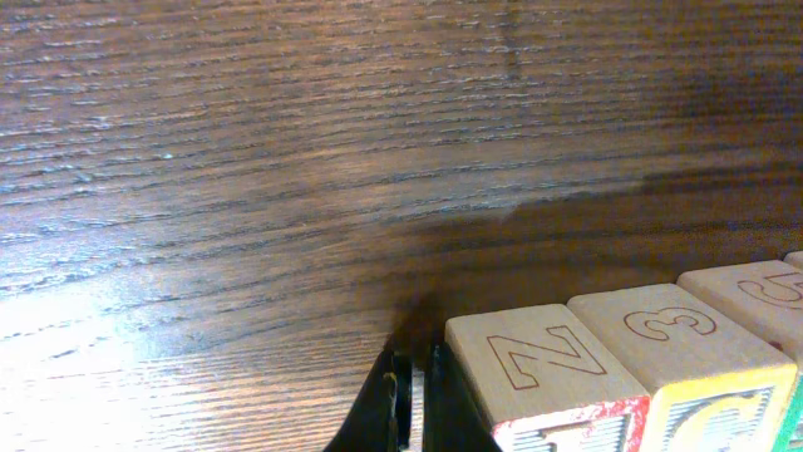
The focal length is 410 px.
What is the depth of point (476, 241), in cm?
8.8
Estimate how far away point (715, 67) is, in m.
0.082
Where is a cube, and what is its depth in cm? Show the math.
Location: (561, 399)
Edges: (466, 377), (633, 378)
Span in pixels = √((633 - 466)² + (378 - 377)²) = 167 px
Physical span ≈ 3.1 cm
Depth = focal length · physical span / span in pixels = 410 · 3.1 / 167 = 7.6 cm
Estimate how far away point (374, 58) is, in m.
0.072
